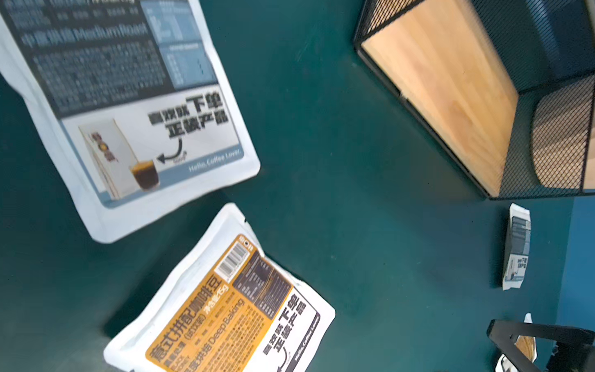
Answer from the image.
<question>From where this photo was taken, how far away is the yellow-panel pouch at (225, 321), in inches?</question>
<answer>Estimated at 6.2 inches.</answer>
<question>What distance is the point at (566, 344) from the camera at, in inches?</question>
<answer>I'd estimate 8.1 inches.</answer>
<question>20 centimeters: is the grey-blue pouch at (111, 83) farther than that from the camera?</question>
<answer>no</answer>
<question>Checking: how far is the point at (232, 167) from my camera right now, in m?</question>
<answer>0.170 meters from the camera.</answer>
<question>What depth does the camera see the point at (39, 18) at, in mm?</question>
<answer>About 124 millimeters.</answer>
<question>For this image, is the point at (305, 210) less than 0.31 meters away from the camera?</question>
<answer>yes</answer>
